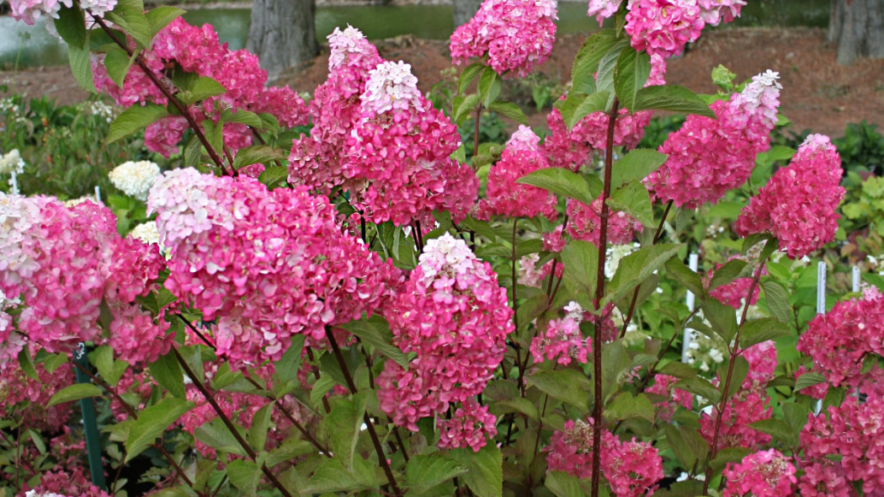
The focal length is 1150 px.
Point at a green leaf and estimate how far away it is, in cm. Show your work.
Pixel: (561, 183)
Endpoints: (519, 178), (598, 195)
Size in the image = sqrt((598 - 519)**2 + (195 - 178)**2) = 81 px
Physical size ~ 8.3 cm
Depth = focal length * physical size / size in the image = 1150 * 8.3 / 81 = 117.8 cm
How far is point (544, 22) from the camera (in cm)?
140.8
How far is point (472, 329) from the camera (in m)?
1.07
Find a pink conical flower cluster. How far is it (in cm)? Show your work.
Pixel: (263, 261)
Endpoints: (147, 206), (370, 312)
Size in the image = sqrt((370 - 147)**2 + (312 - 206)**2) = 247 px
Physical size ~ 22.2 cm
Depth = focal length * physical size / size in the image = 1150 * 22.2 / 247 = 103.4 cm
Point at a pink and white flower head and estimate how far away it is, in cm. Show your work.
Pixel: (718, 146)
Endpoints: (661, 200), (781, 87)
Size in the image = sqrt((781 - 661)**2 + (200 - 87)**2) = 165 px
Physical size ~ 18.8 cm
Depth = focal length * physical size / size in the image = 1150 * 18.8 / 165 = 131.0 cm
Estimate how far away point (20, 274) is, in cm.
106.3
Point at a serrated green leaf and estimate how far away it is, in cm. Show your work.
Pixel: (672, 100)
Endpoints: (636, 94), (714, 112)
Size in the image = sqrt((714 - 636)**2 + (112 - 94)**2) = 80 px
Physical size ~ 7.9 cm
Depth = focal length * physical size / size in the image = 1150 * 7.9 / 80 = 113.6 cm
